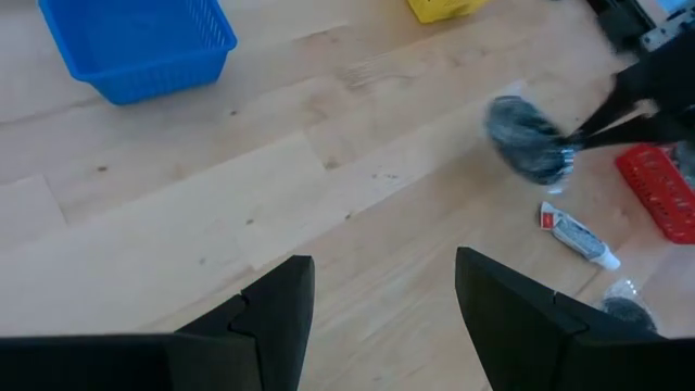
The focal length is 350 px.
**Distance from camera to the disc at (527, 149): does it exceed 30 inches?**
no

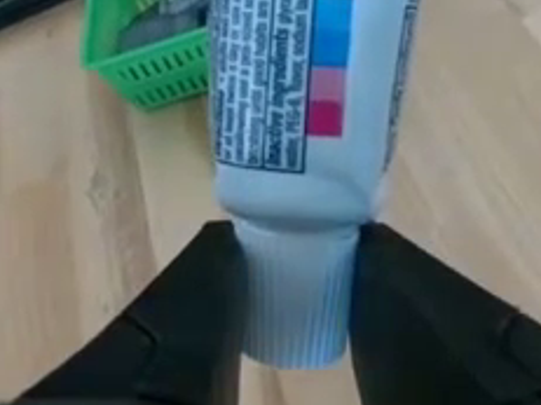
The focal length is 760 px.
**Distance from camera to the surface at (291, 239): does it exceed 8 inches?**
no

